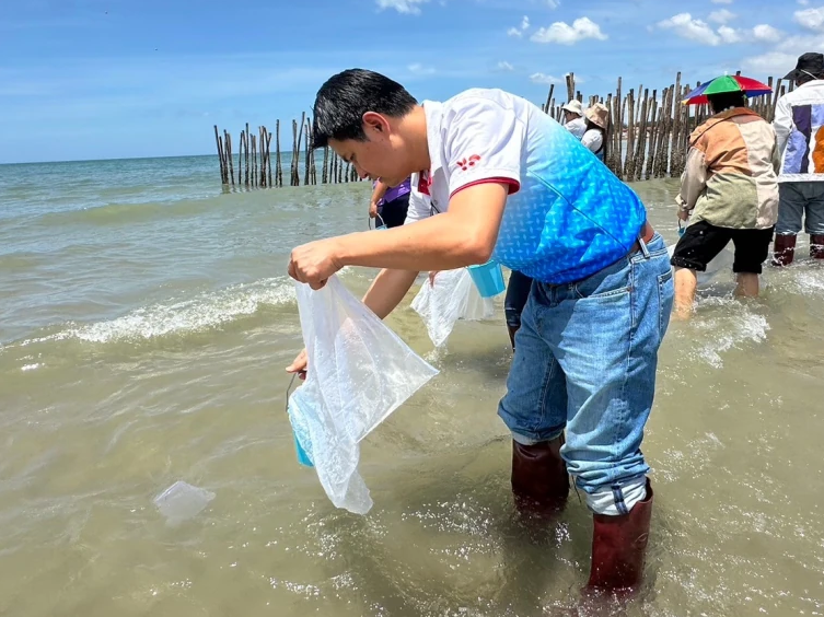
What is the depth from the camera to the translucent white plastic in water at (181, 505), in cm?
256.6
